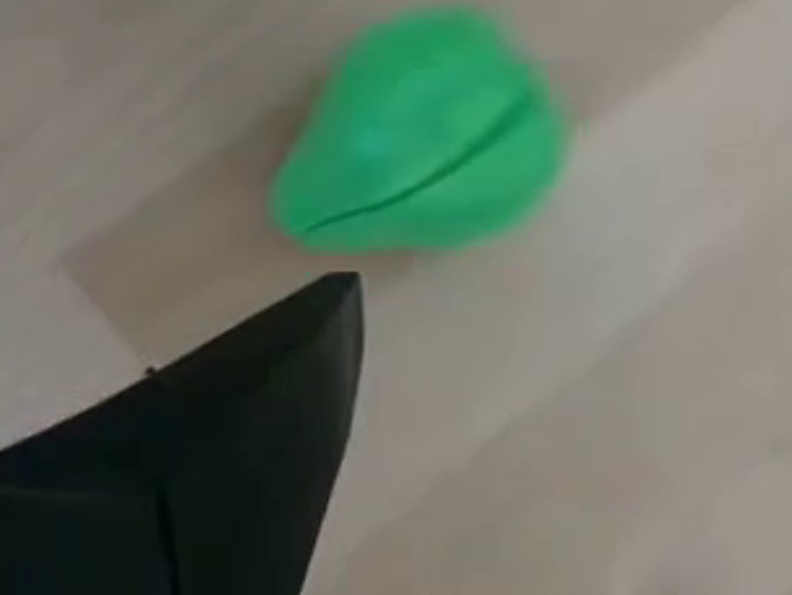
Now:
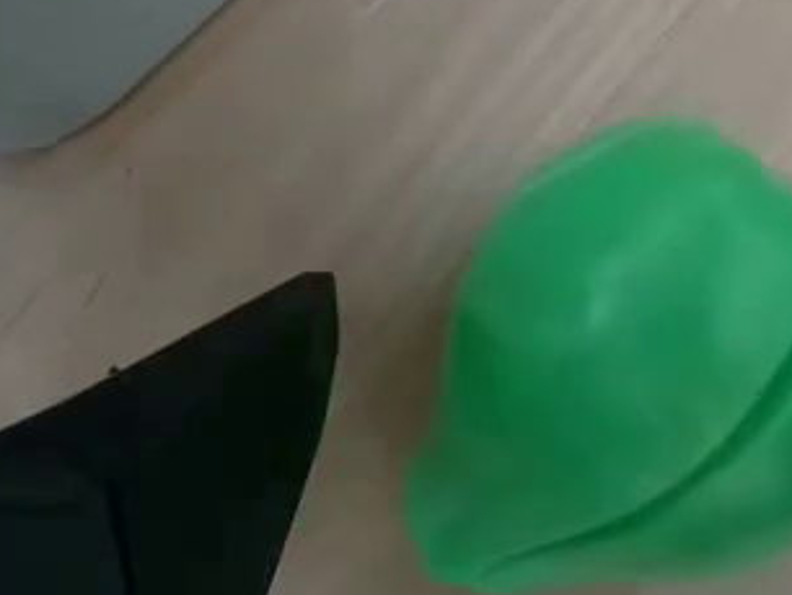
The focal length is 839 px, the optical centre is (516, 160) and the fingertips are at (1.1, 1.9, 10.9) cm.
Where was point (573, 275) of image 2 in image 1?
[392, 77]
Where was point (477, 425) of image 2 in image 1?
[324, 146]
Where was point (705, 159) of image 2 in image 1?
[479, 42]
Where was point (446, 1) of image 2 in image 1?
out of view
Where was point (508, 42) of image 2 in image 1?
out of view
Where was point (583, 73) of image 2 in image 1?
out of view
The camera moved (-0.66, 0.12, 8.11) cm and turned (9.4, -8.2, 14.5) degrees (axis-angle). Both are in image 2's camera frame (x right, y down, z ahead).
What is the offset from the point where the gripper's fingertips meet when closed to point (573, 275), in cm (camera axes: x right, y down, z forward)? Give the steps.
In image 1: (392, 77)
Lens distortion: small
Without the rotation = (392, 77) rotated by (-9.4, 8.2, -14.5) degrees = (513, 232)
Disparity in x = 513 - 573 = -60 px
Pixels from centre = 513 - 516 = -3 px
Depth = (focal length * move right - pixels from centre * move ahead) / disparity = (839 * (-0.66) - (-3) * 8.11) / (-60) = (-553.74 - (-24.33)) / (-60) = -529.41 / (-60) = 8.8 cm
Right of the camera = (x - centre x) * depth / focal length = (573 - 516) * 8.8 / 839 = 0.6 cm
Down from the camera = (y - centre y) * depth / focal length = (275 - 160) * 8.8 / 839 = 1.2 cm
Offset = (right, down, depth) - fingertips = (0.6, 1.2, 8.8) - (1.1, 1.9, 10.9) = (-0.5, -0.7, -2.1) cm
Is that point where the fingertips would close? maybe
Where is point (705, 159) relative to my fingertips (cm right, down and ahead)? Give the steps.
In image 1: (479, 42)
Lens distortion: small
Without the rotation = (479, 42) rotated by (-9.4, 8.2, -14.5) degrees = (587, 177)
Disparity in x = 587 - 705 = -118 px
Pixels from centre = 587 - 516 = 71 px
Depth = (focal length * move right - pixels from centre * move ahead) / disparity = (839 * (-0.66) - 71 * 8.11) / (-118) = (-553.74 - 575.81) / (-118) = -1129.55 / (-118) = 9.6 cm
Right of the camera = (x - centre x) * depth / focal length = (705 - 516) * 9.6 / 839 = 2.2 cm
Down from the camera = (y - centre y) * depth / focal length = (159 - 160) * 9.6 / 839 = 0.0 cm
Offset = (right, down, depth) - fingertips = (2.2, 0.0, 9.6) - (1.1, 1.9, 10.9) = (1.1, -1.9, -1.3) cm
Is that point where the fingertips would close? no
